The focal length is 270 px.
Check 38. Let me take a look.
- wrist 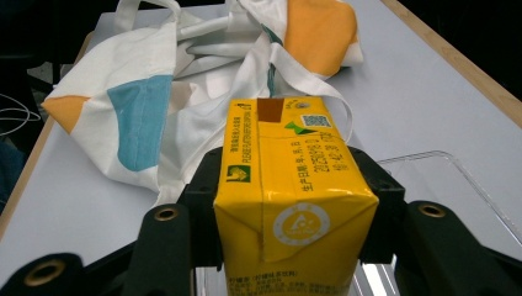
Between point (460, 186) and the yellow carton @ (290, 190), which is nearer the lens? the yellow carton @ (290, 190)
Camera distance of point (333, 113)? 306 mm
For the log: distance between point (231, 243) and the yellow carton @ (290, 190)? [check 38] 22 mm
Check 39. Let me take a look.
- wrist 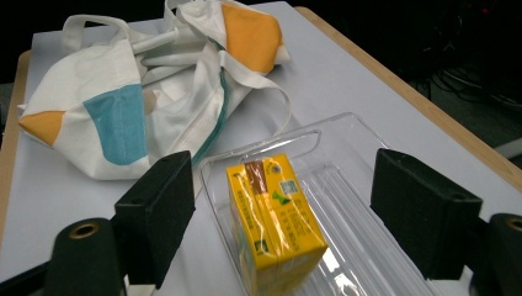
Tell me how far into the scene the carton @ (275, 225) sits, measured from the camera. 141 mm
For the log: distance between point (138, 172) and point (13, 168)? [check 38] 247 mm
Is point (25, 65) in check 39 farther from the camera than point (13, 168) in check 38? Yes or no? yes
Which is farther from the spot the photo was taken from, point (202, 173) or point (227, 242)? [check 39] point (202, 173)
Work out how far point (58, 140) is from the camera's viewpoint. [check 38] 286 mm
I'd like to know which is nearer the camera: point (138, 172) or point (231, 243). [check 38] point (231, 243)
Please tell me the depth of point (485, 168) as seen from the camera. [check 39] 325 mm
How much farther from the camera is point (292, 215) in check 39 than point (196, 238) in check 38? 70 mm
